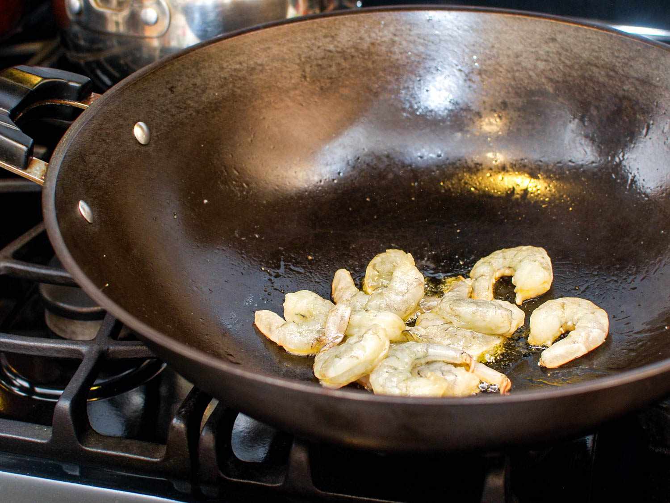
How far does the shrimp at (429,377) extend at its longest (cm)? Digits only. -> 7.2
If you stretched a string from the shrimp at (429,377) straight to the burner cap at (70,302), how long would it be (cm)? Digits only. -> 25.9
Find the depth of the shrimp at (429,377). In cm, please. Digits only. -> 51.6
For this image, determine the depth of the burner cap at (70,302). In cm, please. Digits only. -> 64.6
